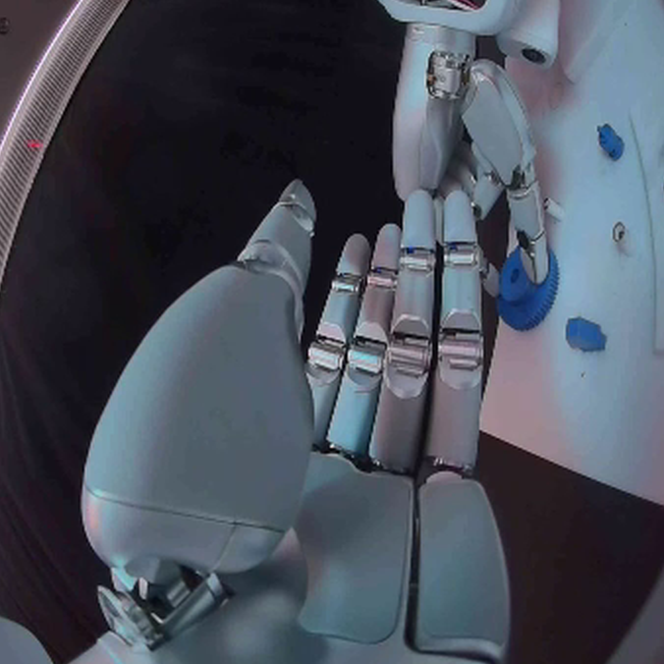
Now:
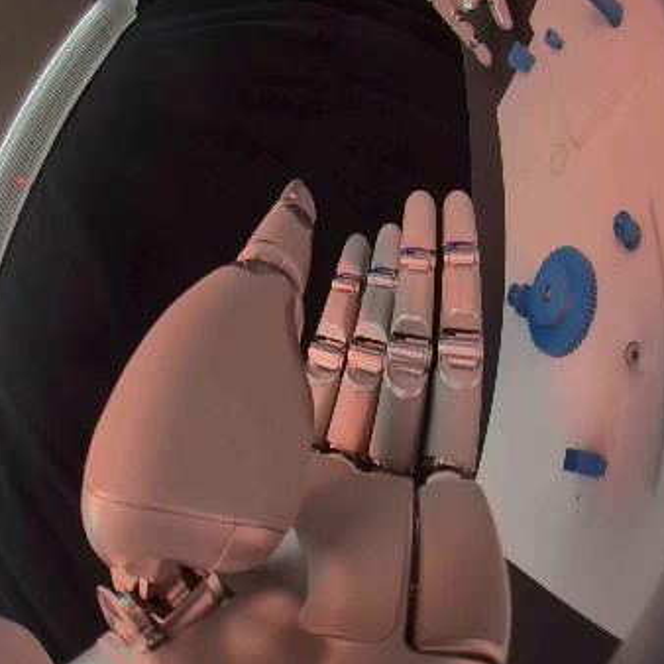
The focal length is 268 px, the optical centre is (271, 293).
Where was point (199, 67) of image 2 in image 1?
[211, 28]
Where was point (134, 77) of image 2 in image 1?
[145, 40]
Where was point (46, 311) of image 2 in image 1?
[63, 270]
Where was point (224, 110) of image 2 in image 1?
[238, 69]
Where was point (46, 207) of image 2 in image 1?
[60, 171]
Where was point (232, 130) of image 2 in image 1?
[247, 88]
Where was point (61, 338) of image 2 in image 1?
[79, 295]
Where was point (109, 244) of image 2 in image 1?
[125, 201]
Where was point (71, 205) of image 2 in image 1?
[86, 166]
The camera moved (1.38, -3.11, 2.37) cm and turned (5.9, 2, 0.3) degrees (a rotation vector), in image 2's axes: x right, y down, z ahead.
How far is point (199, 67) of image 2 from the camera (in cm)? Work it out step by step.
In image 1: (211, 28)
Lens distortion: too large to triangulate
Estimated depth ~ 85.5 cm
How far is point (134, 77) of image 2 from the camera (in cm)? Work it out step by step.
In image 1: (145, 40)
Lens distortion: too large to triangulate
Estimated depth ~ 92.2 cm
